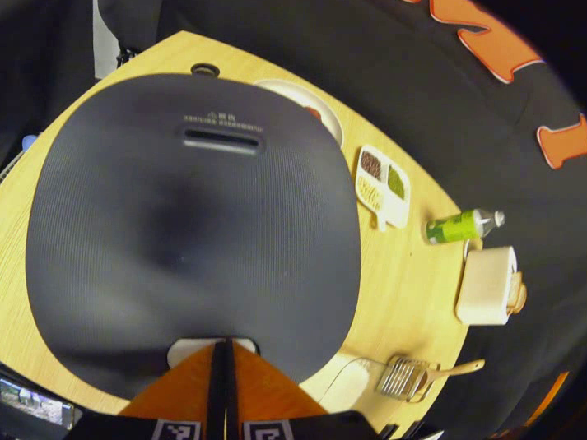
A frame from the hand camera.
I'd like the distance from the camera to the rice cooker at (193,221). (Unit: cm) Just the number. 13.2
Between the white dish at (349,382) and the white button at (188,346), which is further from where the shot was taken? white dish
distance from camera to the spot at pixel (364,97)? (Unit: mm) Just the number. 561
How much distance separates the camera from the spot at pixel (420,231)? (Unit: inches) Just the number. 22.5
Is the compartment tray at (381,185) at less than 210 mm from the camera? No.
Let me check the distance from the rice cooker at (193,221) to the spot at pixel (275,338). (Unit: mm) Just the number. 92
